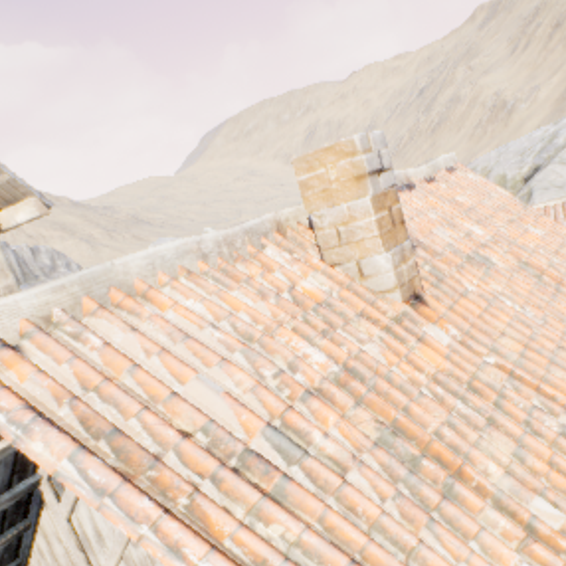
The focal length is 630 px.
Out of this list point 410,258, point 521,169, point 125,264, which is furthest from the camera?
point 521,169

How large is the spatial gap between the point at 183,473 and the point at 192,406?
0.37 meters

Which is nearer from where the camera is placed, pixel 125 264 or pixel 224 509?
pixel 224 509

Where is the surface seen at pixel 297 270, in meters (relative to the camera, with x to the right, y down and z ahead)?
(0.11, -0.06, 4.50)

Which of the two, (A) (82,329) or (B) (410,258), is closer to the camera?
(A) (82,329)

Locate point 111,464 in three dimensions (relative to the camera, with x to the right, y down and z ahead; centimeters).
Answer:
(-67, 72, 244)

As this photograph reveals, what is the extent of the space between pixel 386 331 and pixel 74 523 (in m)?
2.38

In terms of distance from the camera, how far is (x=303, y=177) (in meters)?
4.73

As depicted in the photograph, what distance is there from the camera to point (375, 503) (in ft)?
8.84

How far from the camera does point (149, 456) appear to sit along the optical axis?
2.48 m

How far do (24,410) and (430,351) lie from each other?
2.59 m

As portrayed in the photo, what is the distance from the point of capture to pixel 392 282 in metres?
4.57

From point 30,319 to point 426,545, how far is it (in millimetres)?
2039

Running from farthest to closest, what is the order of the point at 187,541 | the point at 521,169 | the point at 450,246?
the point at 521,169, the point at 450,246, the point at 187,541

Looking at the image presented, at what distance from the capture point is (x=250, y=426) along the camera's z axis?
9.44 ft

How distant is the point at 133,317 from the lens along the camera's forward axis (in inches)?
130

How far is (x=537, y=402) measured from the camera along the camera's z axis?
13.6 ft

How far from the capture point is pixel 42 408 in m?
2.57

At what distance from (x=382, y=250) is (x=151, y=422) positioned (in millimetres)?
2403

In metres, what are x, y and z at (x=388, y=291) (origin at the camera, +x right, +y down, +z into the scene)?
(0.77, 0.09, 4.60)

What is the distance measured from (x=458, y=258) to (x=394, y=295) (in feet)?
5.03

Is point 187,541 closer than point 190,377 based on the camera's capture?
Yes

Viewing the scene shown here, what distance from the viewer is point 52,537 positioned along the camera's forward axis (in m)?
4.07
